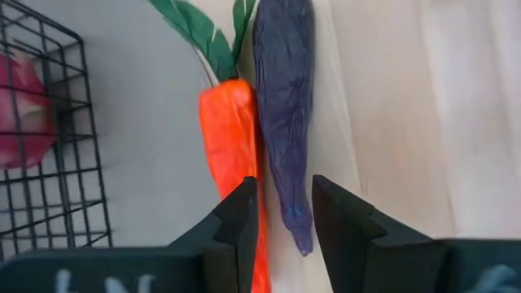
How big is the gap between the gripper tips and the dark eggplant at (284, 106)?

57 millimetres

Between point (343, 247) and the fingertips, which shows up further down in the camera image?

point (343, 247)

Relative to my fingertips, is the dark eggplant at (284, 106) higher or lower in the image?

higher

